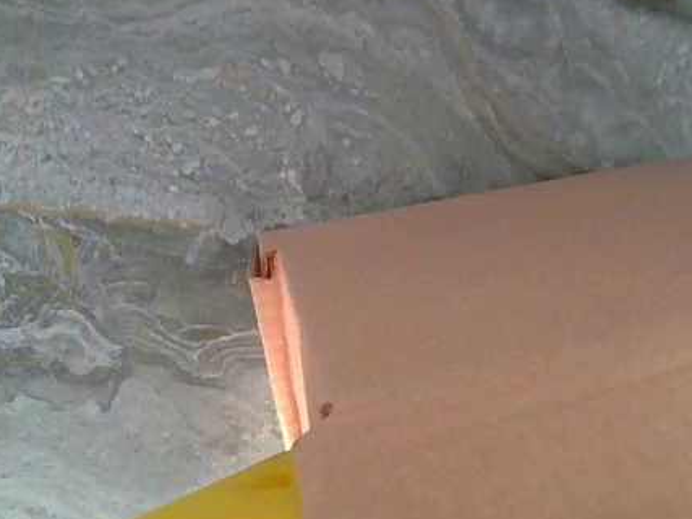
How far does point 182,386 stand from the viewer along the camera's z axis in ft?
0.70

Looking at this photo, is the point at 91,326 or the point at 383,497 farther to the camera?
the point at 91,326

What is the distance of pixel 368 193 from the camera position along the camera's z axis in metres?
0.21

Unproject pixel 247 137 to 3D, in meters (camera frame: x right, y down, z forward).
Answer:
(-0.033, -0.040, 0.207)

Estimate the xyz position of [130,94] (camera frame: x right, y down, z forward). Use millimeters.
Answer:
(-69, -53, 199)

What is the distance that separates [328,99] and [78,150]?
8.3 centimetres

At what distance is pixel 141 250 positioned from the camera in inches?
8.13

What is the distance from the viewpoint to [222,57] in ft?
0.66

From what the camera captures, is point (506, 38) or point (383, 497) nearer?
point (383, 497)

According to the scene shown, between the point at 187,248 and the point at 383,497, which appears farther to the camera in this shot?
the point at 187,248

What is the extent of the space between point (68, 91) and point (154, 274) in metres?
0.07

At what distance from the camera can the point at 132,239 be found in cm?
20.5

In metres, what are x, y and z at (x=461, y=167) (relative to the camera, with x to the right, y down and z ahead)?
(0.039, -0.031, 0.219)

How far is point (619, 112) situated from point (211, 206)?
145 millimetres

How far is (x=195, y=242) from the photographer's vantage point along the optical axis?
20.9cm

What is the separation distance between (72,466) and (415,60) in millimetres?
179

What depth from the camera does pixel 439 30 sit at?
21.2 centimetres

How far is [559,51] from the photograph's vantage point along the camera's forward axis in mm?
219

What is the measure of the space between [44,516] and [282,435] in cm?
8.9

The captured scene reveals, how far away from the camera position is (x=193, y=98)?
20.3 centimetres
